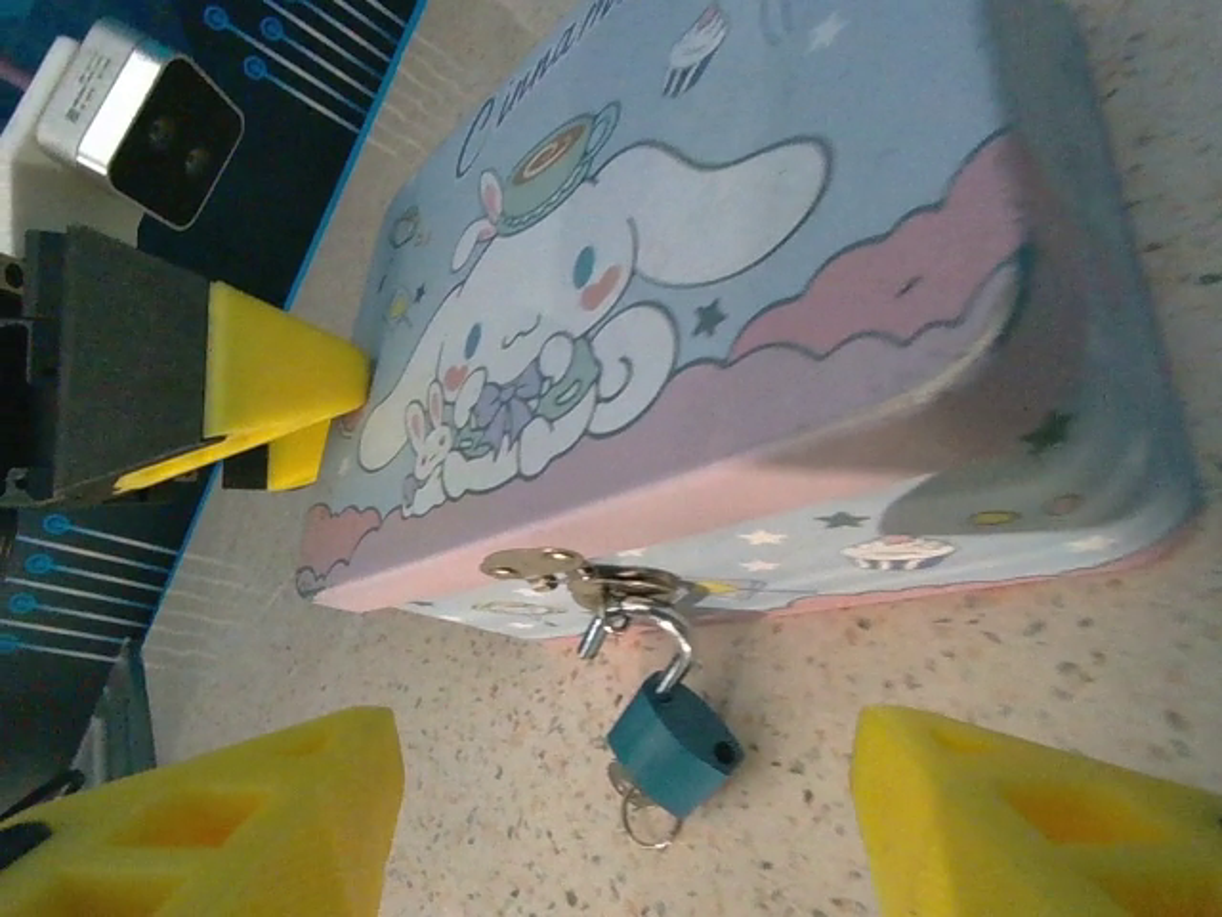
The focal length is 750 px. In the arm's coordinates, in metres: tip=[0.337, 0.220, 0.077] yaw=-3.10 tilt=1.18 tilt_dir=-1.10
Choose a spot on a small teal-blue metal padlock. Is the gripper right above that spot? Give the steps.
Small teal-blue metal padlock: pixel (673, 742)
Spot straight below the gripper: (624, 743)
Error right in the picture ≈ -0.033 m, after correcting for the viewing angle (in raw pixels, the point is right of the landing spot)
Error up in the picture ≈ 0.010 m
Picture right, in the arm's axes = (cos(yaw), sin(yaw)) = (cos(-3.10), sin(-3.10)) = (-0.999, -0.042)
Picture up, in the arm's axes = (-sin(yaw), cos(yaw)) = (0.042, -0.999)
Move = error right · picture right + error up · picture up = -0.033 · (-0.999, -0.042) + 0.010 · (0.042, -0.999) = (0.033, -0.009) m
New position = tip + move = (0.337, 0.220) + (0.033, -0.009) = (0.370, 0.211) m
Distance to move = √(0.033² + (-0.009)²) = 0.034 m
Lined up (within 0.02 m)? 0.034 ≥ 0.02, so no
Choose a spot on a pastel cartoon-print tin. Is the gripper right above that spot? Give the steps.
Pastel cartoon-print tin: pixel (764, 285)
Spot straight below the gripper: (624, 743)
Error right in the picture ≈ 0.035 m
Error up in the picture ≈ 0.048 m
Picture right, in the arm's axes = (cos(yaw), sin(yaw)) = (cos(-3.10), sin(-3.10)) = (-0.999, -0.042)
Picture up, in the arm's axes = (-sin(yaw), cos(yaw)) = (0.042, -0.999)
Move = error right · picture right + error up · picture up = 0.035 · (-0.999, -0.042) + 0.048 · (0.042, -0.999) = (-0.033, -0.049) m
New position = tip + move = (0.337, 0.220) + (-0.033, -0.049) = (0.304, 0.171) m
Distance to move = √((-0.033)² + (-0.049)²) = 0.059 m
Lined up (within 0.02 m)? 0.059 ≥ 0.02, so no
